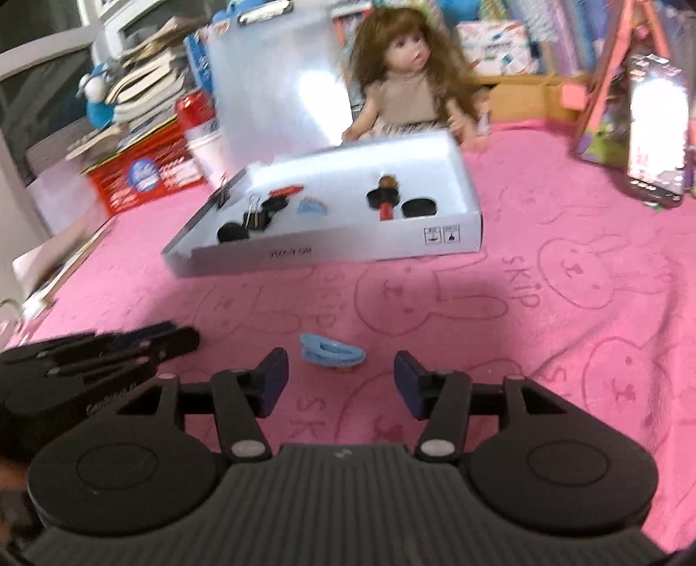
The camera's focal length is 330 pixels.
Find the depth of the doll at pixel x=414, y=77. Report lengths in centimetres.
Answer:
It's 38.7 cm away.
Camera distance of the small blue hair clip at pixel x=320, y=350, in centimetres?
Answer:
That's 18.2 cm.
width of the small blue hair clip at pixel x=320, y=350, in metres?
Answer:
0.016 m or so.
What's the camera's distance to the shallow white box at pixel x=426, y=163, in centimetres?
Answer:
Somewhere near 37.8 cm.
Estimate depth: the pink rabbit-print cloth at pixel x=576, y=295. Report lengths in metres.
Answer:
It's about 0.178 m away.
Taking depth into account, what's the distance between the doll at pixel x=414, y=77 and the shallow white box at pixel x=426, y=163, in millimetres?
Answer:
Somewhere around 140 mm.
